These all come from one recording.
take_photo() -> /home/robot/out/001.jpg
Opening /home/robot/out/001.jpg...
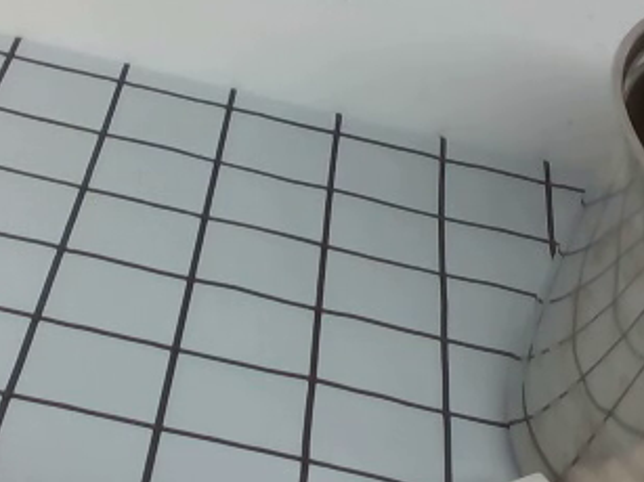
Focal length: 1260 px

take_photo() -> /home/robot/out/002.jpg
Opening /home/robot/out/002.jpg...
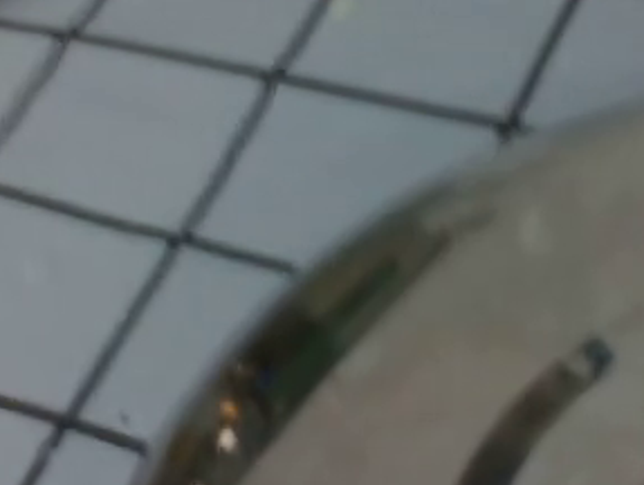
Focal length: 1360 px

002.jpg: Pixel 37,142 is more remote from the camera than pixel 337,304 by 2.8 inches.
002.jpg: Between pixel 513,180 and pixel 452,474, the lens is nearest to pixel 452,474.
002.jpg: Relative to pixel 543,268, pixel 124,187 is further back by 2.7 inches.
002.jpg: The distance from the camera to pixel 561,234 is 7.7 inches.
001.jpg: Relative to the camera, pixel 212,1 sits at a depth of 22.2 inches.
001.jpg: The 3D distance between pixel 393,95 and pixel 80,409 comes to 9.9 inches.
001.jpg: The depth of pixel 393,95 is 23.2 inches.
